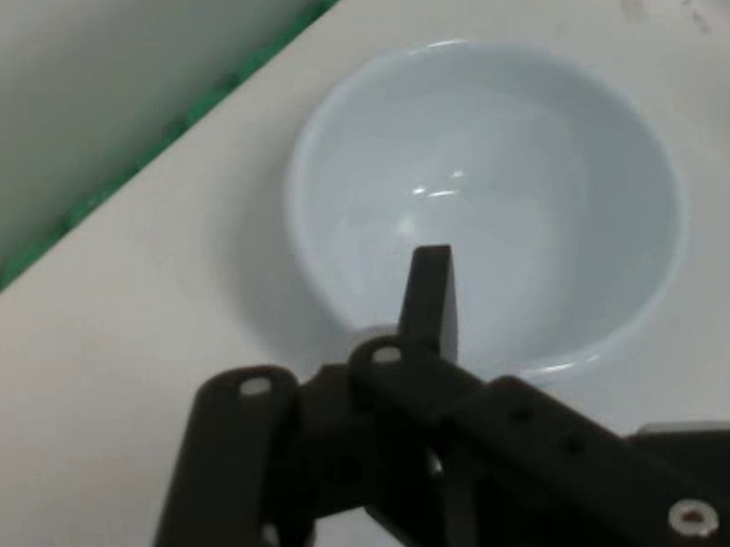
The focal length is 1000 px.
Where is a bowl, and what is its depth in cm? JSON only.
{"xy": [483, 208], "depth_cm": 42.1}
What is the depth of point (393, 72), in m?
0.382
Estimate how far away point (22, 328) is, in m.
0.374
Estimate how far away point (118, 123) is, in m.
0.641
